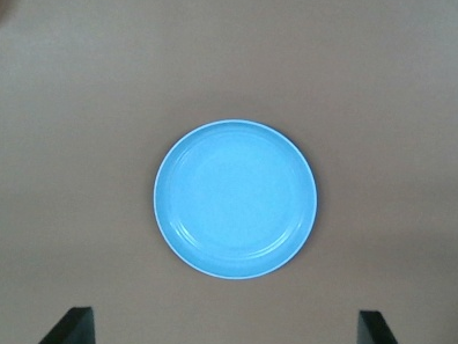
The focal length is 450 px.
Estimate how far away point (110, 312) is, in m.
0.60
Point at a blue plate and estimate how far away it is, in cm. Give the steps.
Position in the image: (235, 188)
Opposite edges: (154, 199), (316, 199)
Size in pixels = 316 − 154 = 162 px
Actual size ≈ 20.1 cm
Distance from the camera = focal length × actual size / size in pixels = 450 × 20.1 / 162 = 55.8 cm
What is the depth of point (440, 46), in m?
0.54
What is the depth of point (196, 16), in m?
0.54
